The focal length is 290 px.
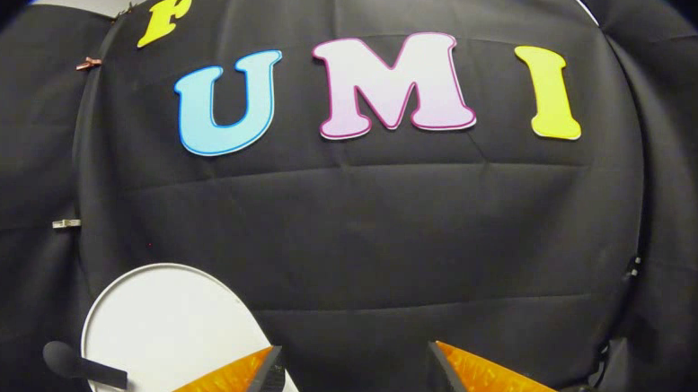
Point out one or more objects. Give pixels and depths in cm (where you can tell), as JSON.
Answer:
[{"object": "black cloth wall", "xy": [401, 239], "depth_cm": 66.2}, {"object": "raised round white toilet lid", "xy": [167, 329]}]

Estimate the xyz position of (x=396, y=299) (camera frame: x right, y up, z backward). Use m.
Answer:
(0.116, -0.283, -0.662)

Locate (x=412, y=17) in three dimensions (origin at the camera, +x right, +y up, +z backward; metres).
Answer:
(0.168, 0.574, -0.654)

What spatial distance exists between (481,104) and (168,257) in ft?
3.18

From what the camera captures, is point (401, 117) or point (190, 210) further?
point (190, 210)

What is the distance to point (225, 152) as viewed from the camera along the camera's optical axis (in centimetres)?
71.2

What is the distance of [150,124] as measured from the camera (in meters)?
0.75

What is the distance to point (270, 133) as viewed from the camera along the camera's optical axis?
701 mm

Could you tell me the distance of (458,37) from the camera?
0.64 m

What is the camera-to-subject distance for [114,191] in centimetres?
76.7

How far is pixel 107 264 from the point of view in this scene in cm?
76.3

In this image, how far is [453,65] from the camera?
2.102 ft

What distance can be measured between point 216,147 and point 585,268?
1.07 m

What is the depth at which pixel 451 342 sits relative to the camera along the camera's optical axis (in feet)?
2.11

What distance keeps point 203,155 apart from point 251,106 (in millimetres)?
197

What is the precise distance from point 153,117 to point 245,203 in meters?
0.47

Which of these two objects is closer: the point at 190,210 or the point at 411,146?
the point at 411,146

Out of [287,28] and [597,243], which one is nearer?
[597,243]
